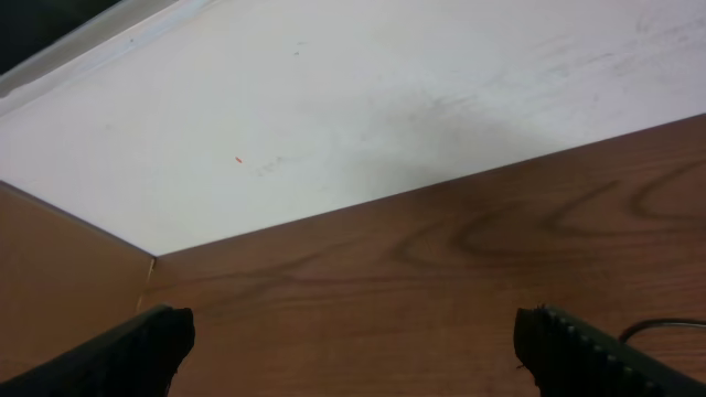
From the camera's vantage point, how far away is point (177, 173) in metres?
0.526

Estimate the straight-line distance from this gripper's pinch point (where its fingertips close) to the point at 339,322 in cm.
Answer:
41.8

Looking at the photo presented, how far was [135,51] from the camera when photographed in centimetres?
36.8

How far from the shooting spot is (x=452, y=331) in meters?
0.423

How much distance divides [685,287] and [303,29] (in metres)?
0.457

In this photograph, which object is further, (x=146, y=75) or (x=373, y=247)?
(x=373, y=247)

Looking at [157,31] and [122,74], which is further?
[122,74]

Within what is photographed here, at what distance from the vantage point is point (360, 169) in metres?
0.518

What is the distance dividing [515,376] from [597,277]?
0.463 feet

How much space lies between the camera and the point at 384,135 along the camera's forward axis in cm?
46.5

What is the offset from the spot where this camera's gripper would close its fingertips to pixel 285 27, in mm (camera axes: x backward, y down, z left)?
(-252, -201, 68)

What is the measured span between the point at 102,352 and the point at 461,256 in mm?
447

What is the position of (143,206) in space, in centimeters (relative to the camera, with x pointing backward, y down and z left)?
(-59.5, 1.3, 35.4)

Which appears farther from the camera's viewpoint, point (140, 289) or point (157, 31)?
point (140, 289)

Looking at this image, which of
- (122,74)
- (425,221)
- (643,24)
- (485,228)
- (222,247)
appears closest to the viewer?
(643,24)

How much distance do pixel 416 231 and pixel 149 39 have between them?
0.394m

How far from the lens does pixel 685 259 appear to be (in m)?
0.365

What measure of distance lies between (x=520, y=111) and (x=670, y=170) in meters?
0.186

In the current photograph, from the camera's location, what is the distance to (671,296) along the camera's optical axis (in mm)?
355

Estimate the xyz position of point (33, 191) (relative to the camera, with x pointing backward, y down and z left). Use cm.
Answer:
(-55.7, -1.2, 50.6)

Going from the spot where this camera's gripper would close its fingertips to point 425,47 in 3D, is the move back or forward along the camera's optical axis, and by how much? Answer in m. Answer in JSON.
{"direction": "forward", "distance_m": 0.270}

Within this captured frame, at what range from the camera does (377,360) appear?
1.447ft

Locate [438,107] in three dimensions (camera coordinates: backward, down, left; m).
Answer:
(-0.428, -0.109, -0.099)

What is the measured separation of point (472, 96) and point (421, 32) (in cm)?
10.4

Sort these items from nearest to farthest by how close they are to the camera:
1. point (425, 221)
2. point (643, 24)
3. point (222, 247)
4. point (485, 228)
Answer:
point (643, 24) → point (485, 228) → point (425, 221) → point (222, 247)

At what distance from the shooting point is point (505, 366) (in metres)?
0.381

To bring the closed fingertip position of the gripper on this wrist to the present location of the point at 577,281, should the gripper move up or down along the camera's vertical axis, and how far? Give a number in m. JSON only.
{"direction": "down", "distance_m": 0.059}
